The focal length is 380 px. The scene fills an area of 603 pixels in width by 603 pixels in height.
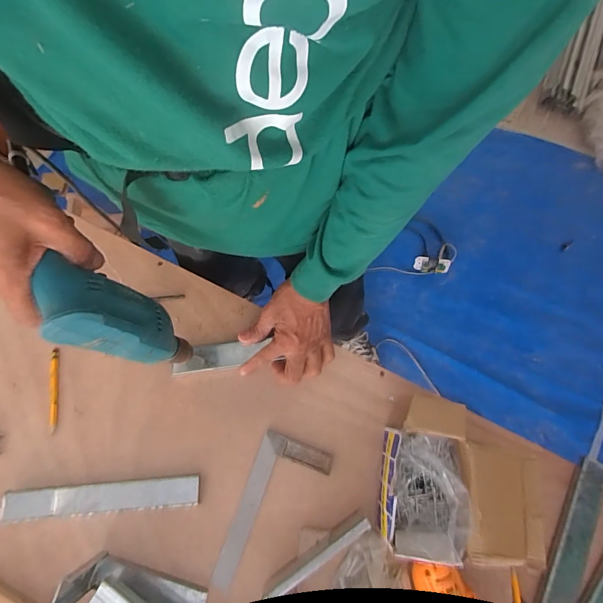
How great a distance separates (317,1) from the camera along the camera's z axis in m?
0.178

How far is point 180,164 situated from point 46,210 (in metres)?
0.128

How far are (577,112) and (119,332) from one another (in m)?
1.696

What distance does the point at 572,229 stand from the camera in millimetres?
1258

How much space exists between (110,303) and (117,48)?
0.222 metres

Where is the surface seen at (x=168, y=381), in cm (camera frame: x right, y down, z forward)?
(-19.5, 11.7, 55.0)

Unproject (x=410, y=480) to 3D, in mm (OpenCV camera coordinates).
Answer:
(135, 223, 467)

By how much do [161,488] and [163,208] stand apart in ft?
1.223

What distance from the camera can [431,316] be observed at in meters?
1.246

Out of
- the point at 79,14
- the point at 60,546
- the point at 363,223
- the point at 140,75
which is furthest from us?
the point at 60,546

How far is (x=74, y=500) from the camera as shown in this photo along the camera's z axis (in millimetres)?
498

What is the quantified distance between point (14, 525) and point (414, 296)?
1145 mm

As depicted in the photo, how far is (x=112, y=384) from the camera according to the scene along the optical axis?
55.6 centimetres

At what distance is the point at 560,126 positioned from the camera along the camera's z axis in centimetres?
135.9

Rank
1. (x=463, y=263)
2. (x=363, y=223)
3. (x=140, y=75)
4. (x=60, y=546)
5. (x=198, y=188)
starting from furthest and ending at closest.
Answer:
(x=463, y=263) > (x=60, y=546) > (x=363, y=223) > (x=198, y=188) > (x=140, y=75)

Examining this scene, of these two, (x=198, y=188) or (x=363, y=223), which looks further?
(x=363, y=223)

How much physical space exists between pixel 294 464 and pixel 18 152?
49.1cm

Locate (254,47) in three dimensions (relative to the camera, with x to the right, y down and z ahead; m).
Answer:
(-0.027, -0.147, 0.218)

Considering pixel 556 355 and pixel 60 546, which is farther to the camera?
pixel 556 355

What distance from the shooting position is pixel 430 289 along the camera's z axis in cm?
127.4

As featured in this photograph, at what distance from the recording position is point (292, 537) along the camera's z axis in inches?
19.28

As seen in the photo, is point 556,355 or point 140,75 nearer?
point 140,75

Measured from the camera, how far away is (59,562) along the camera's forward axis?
0.490 metres
